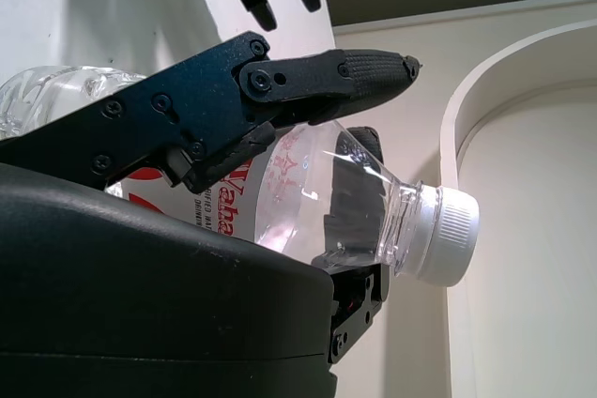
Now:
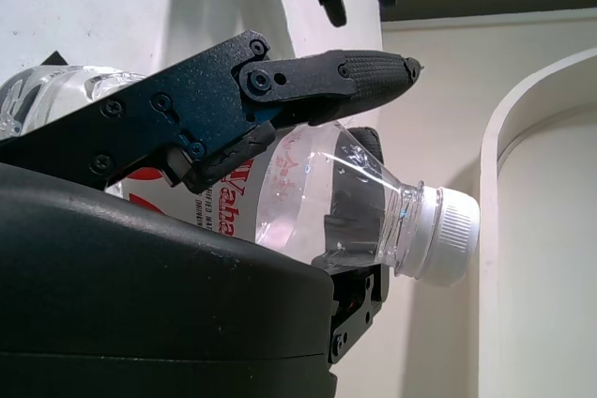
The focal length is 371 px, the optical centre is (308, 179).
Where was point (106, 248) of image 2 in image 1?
on the gripper
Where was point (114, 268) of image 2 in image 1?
on the gripper
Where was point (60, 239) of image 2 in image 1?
on the gripper
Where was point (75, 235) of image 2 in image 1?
on the gripper
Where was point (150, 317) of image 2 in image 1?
on the gripper
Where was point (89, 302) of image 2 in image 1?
on the gripper
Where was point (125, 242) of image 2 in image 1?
on the gripper
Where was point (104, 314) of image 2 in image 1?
on the gripper
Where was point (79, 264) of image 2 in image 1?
on the gripper
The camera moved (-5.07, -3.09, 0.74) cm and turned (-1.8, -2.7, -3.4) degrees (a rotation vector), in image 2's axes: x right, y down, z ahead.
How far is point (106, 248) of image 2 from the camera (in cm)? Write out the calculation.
In image 1: it moves with the camera, so can't triangulate
Depth ≈ 5.1 cm
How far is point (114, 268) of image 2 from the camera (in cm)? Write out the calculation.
In image 1: it moves with the camera, so can't triangulate
Depth ≈ 5.2 cm
